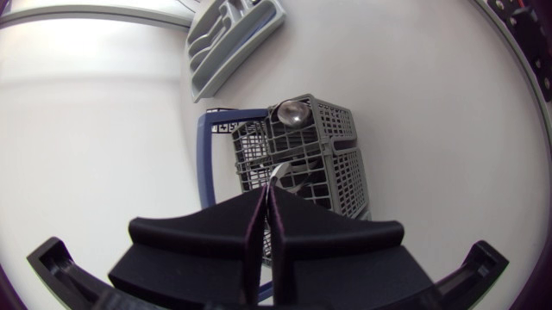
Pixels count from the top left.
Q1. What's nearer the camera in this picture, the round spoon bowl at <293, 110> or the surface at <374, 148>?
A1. the round spoon bowl at <293, 110>

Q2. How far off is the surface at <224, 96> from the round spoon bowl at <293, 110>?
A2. 37.9 cm

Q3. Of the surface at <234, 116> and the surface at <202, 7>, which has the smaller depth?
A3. the surface at <234, 116>

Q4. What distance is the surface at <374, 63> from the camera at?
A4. 24.8 cm

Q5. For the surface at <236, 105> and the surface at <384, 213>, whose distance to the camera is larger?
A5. the surface at <236, 105>

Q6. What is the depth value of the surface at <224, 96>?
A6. 52.6 cm

